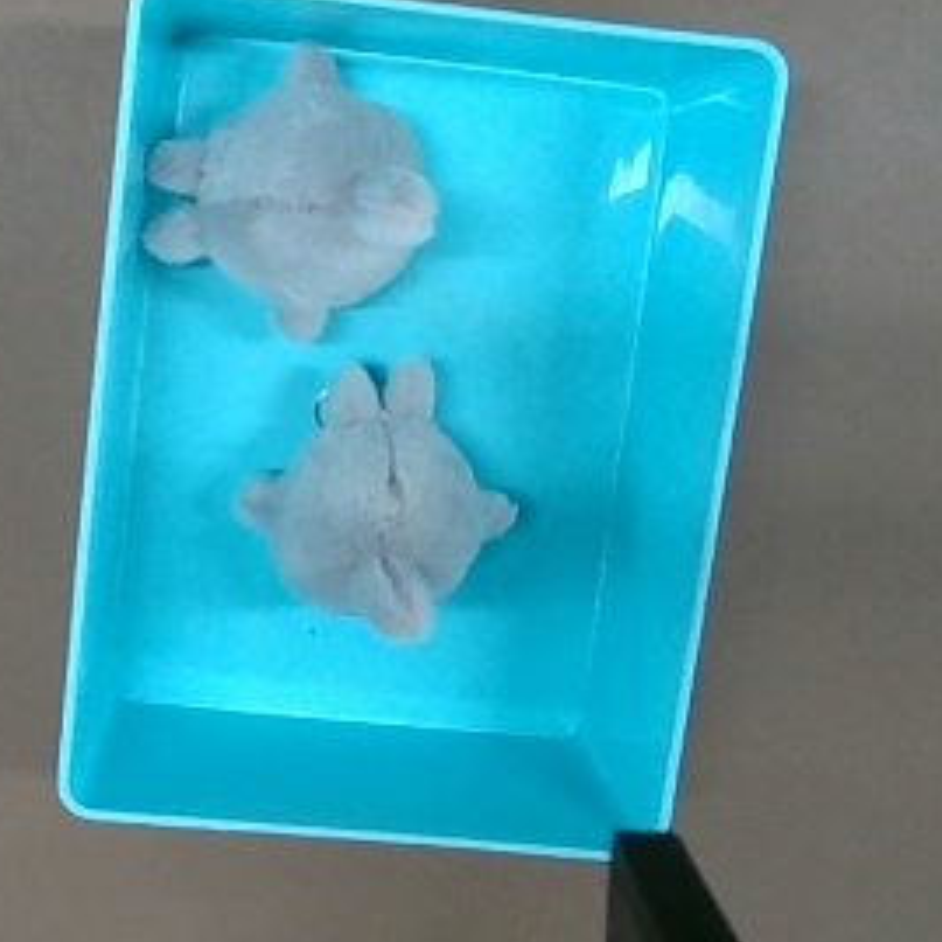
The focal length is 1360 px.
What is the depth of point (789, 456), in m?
0.626
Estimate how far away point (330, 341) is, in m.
0.608
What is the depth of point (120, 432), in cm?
57.2
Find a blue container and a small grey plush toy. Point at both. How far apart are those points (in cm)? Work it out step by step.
Blue container: at (600, 155), depth ≈ 60.1 cm
Small grey plush toy: at (379, 520), depth ≈ 55.0 cm
Gap across the image ≈ 18.6 cm
Depth gap = 60.1 - 55.0 = 5.1 cm
Distance = sqrt(gap across the image^2 + depth gap^2) = sqrt(18.6^2 + 5.1^2) = 19.3 cm
